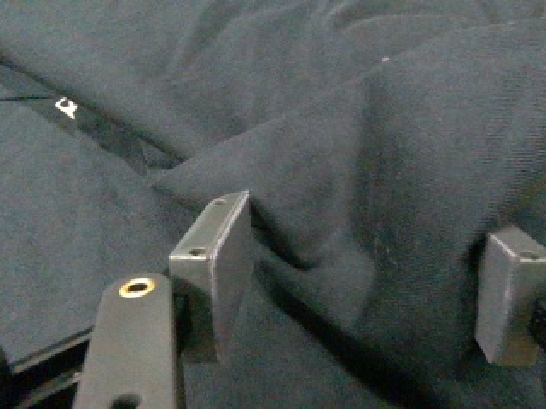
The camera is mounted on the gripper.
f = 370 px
In this photo, of the shirt @ column 424, row 171 and pixel column 21, row 79, the more distant one is pixel column 21, row 79.
Checking pixel column 540, row 125 against pixel column 348, row 53, the farther from the camera turns out to be pixel column 348, row 53.
Of pixel column 207, row 53 and pixel column 369, row 91, the one with the larger depth is pixel column 207, row 53.
Of pixel column 447, row 104 and pixel column 7, row 273, the one nearer the lens is pixel column 447, row 104.
Taking depth into account, the shirt @ column 424, row 171 and pixel column 369, row 91 are 0.026 m apart.
The actual distance between pixel column 7, row 273 and pixel column 207, row 53 is close to 0.116 m.
